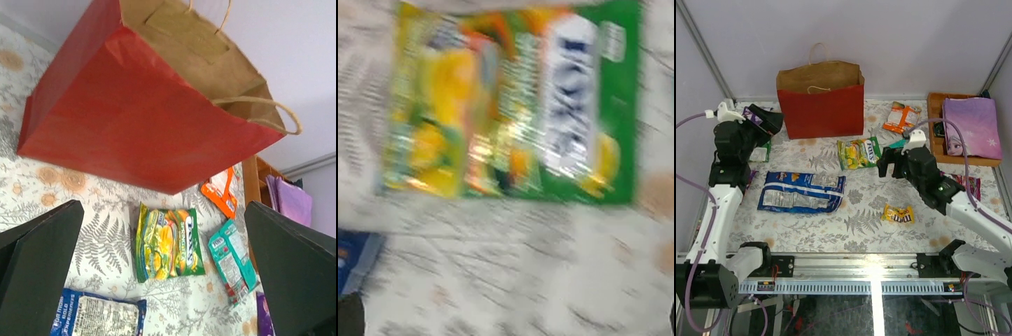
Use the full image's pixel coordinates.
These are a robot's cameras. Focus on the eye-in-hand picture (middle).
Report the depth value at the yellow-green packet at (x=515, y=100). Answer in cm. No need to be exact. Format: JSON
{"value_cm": 34}

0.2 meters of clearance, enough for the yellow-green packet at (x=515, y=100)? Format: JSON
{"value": true}

